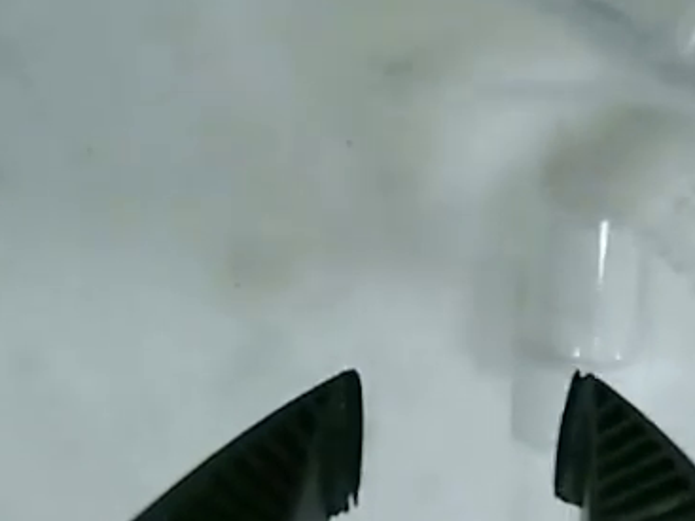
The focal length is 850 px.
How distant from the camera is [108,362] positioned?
19.7 centimetres

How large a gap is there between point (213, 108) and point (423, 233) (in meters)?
0.05

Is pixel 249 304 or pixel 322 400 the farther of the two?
pixel 249 304

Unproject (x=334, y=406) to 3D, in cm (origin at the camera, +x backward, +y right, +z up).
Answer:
(-12.9, -0.2, -2.2)

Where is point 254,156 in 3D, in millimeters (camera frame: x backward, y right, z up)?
(-169, -18, 20)

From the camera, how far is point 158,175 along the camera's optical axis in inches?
6.96

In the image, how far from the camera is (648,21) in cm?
14.0

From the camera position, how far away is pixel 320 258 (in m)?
0.17

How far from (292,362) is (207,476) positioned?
0.238 ft

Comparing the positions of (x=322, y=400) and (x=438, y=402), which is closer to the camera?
(x=322, y=400)

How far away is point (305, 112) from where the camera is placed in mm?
163

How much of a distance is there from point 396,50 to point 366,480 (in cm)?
9.3

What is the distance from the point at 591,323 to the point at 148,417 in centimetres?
10.3

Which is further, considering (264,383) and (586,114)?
(264,383)

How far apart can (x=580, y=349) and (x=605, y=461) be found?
56mm

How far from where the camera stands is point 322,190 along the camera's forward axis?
0.17m

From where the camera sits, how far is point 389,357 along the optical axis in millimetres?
176

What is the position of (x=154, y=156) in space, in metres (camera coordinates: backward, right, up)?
(-0.176, -0.038, 0.020)

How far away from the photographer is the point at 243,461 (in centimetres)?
11.5

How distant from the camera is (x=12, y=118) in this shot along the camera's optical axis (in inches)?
7.12

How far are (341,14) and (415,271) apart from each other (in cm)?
4.9
